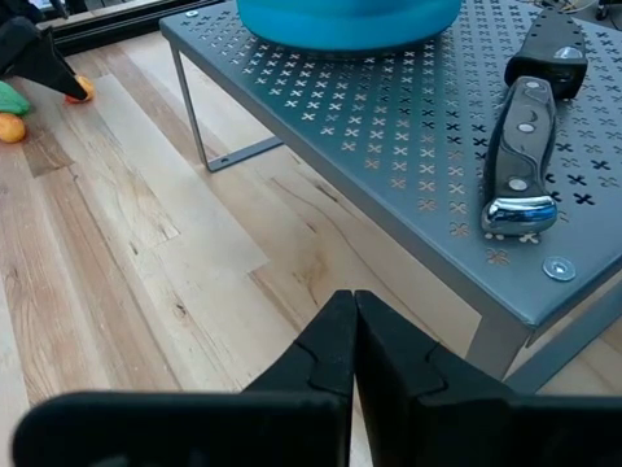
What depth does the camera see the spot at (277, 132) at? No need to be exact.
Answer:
213 millimeters
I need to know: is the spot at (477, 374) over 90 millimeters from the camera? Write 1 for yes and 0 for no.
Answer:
0
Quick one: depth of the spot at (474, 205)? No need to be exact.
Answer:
153 millimeters
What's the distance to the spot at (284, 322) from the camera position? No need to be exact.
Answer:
281 millimeters
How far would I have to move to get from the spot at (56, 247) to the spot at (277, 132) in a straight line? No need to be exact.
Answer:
241 millimeters
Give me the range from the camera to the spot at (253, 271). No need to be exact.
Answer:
314 millimeters
